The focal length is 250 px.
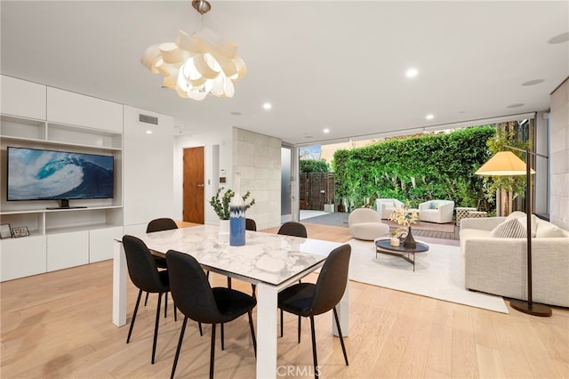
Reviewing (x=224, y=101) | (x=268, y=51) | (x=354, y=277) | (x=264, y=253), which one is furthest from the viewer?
(x=224, y=101)

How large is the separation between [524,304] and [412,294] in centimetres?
101

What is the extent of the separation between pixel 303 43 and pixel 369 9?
26.2 inches

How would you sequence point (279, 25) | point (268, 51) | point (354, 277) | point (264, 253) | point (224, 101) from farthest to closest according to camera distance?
point (224, 101), point (354, 277), point (268, 51), point (279, 25), point (264, 253)

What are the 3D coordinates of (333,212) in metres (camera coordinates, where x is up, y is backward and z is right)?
(-0.87, -9.78, 1.89)

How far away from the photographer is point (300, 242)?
7.10ft

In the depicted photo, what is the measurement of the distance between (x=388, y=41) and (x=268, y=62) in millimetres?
1211

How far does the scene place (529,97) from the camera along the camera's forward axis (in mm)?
3826

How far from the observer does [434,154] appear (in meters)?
7.90

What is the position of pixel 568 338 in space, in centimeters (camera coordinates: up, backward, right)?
(-117, -201, 224)

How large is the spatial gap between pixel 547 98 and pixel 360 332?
180 inches

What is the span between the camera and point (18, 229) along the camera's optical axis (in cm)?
326

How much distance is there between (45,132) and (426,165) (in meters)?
8.98

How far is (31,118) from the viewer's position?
328 cm

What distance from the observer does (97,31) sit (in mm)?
2252

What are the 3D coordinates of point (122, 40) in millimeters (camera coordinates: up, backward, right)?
(1393, -2385, -1518)

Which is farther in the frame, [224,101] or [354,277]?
[224,101]

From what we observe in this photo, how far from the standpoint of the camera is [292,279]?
4.63 feet

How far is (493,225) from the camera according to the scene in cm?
399

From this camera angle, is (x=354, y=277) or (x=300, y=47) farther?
(x=354, y=277)

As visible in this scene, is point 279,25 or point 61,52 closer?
point 279,25

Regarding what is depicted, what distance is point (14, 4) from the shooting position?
6.31ft

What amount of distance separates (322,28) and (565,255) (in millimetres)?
3122
